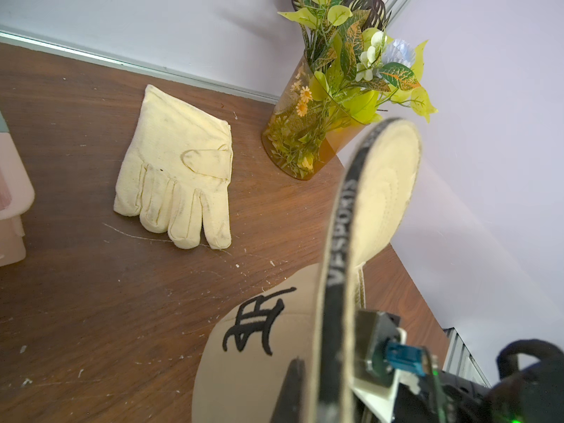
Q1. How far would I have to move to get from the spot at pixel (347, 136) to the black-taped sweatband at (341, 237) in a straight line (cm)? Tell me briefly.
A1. They're about 43.4 cm apart.

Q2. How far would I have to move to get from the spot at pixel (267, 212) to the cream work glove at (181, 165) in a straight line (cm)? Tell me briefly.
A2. They're about 14.5 cm apart.

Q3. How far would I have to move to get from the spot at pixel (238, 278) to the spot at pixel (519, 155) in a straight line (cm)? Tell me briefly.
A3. They're about 57.9 cm apart.

